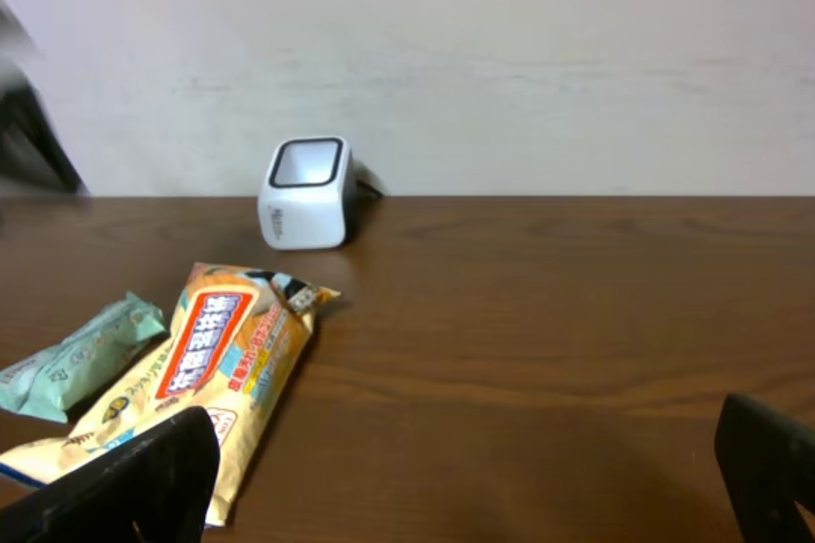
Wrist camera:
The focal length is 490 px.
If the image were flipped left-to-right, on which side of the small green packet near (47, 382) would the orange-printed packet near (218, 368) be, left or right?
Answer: Left
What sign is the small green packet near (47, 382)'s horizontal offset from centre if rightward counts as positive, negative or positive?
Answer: Negative
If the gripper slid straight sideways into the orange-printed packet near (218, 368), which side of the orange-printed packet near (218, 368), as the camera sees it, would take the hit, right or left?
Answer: Right
